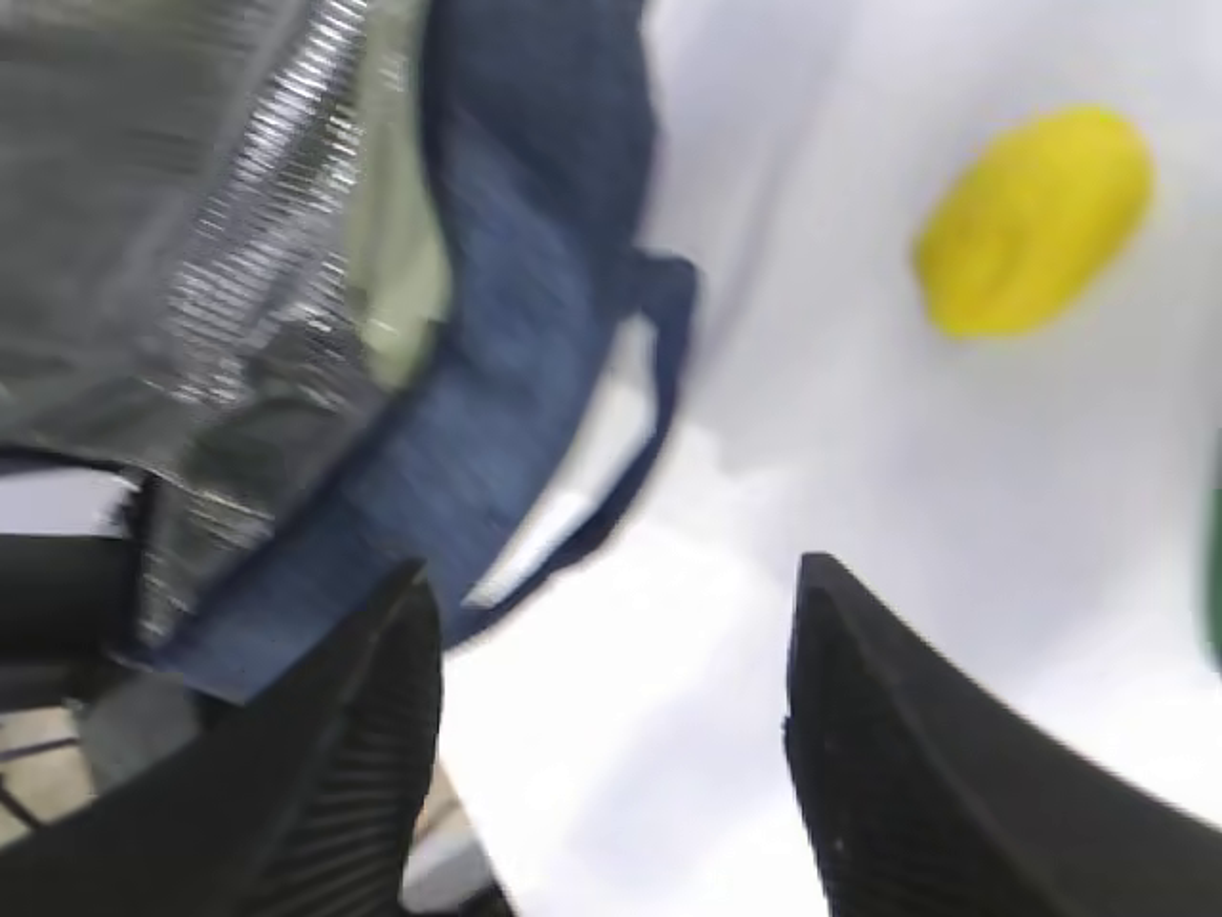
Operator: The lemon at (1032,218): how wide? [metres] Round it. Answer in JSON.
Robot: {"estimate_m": 0.05}
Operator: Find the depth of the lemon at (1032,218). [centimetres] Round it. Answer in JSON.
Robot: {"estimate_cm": 25}
